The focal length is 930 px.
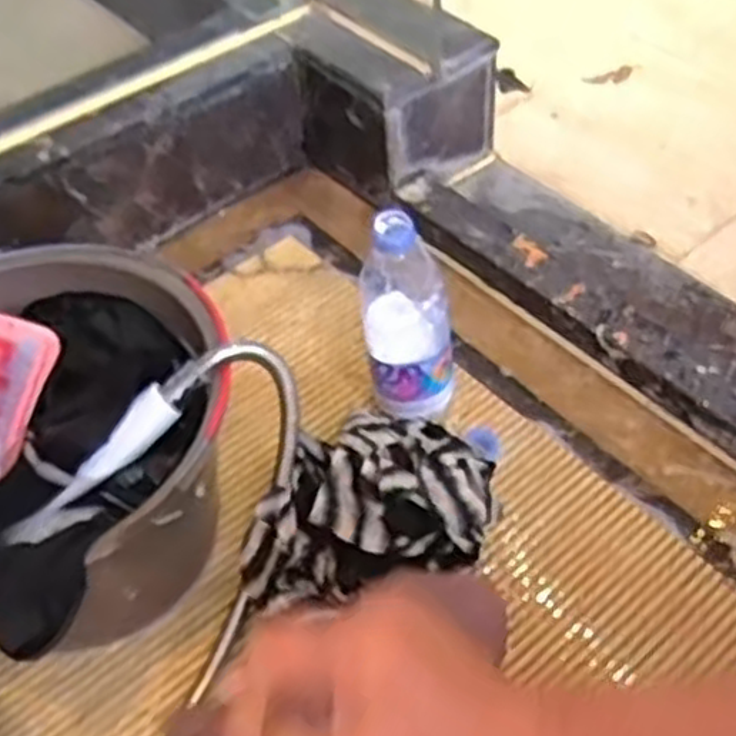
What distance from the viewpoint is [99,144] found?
2.827 feet

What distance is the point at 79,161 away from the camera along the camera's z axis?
2.817 ft

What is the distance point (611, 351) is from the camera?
0.794m

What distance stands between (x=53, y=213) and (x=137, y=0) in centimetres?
59.3

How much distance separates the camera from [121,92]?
880 mm

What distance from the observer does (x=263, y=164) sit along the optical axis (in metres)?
1.004

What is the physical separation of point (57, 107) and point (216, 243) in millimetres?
192

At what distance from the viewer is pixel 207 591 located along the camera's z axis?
68.7cm

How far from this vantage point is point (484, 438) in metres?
0.768

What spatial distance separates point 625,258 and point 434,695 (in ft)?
2.188

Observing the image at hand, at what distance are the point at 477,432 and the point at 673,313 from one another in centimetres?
23.4

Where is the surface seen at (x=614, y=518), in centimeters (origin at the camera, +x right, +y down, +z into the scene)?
(19.0, 11.6, 70.4)

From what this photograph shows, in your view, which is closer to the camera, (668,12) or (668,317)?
(668,317)

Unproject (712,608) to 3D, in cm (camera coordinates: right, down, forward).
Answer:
(24.6, 17.1, 64.8)

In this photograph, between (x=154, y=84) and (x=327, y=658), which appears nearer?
(x=327, y=658)

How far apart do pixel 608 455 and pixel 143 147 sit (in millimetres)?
516

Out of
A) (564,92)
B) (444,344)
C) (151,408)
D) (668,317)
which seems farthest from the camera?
(564,92)

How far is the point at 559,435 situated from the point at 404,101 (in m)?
0.344

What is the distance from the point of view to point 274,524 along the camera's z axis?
2.069 feet

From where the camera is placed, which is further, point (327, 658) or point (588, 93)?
point (588, 93)

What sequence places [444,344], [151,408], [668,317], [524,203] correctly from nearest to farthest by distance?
[151,408], [444,344], [668,317], [524,203]

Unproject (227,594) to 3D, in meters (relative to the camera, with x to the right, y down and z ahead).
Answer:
(-0.103, 0.167, 0.685)

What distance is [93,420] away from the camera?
59.8cm
